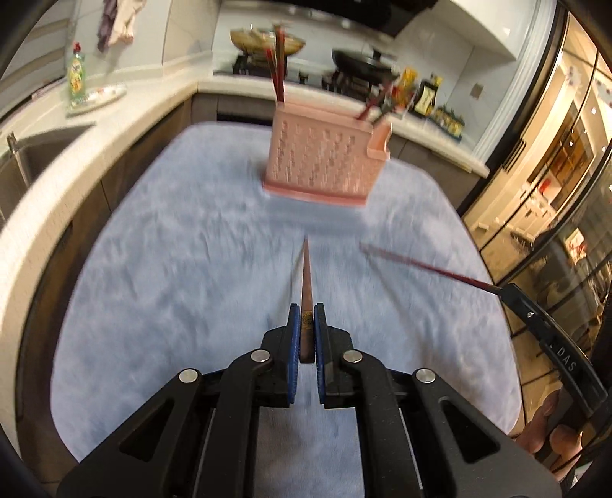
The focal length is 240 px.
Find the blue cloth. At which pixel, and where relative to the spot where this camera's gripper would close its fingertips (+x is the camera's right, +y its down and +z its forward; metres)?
(172,298), offset (-0.144, 0.020, 0.089)

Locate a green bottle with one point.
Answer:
(75,73)

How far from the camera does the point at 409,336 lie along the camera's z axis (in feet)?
0.857

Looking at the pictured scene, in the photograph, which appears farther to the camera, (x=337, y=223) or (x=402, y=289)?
(x=337, y=223)

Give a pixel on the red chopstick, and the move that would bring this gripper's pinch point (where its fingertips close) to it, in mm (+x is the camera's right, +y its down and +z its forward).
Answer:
(420, 266), offset (183, -6, 214)

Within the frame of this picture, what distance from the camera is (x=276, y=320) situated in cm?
23.9

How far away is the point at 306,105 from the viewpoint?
31.1 centimetres

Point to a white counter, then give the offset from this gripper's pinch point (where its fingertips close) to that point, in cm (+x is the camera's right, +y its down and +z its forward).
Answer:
(126, 115), offset (-37.5, -31.3, 19.2)

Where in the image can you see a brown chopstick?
[306,284]

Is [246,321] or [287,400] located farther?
[246,321]

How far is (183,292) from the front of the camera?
0.750 ft

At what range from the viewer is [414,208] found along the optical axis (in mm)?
452

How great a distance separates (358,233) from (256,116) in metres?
0.601

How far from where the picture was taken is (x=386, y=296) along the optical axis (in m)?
0.293

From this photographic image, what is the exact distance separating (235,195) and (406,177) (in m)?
0.422

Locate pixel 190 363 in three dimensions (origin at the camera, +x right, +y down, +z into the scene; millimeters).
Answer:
(-111, 110, 185)

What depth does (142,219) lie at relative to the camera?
0.269 metres

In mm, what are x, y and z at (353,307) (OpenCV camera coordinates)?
(56, 70, 272)

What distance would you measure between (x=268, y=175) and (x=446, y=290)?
33.7cm

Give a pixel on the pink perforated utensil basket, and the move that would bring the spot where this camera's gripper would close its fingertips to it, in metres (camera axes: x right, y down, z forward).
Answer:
(323, 161), offset (0.025, -0.162, 0.197)

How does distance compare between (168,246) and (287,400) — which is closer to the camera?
(287,400)

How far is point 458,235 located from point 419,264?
190 mm

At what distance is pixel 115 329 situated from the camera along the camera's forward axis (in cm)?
17.6
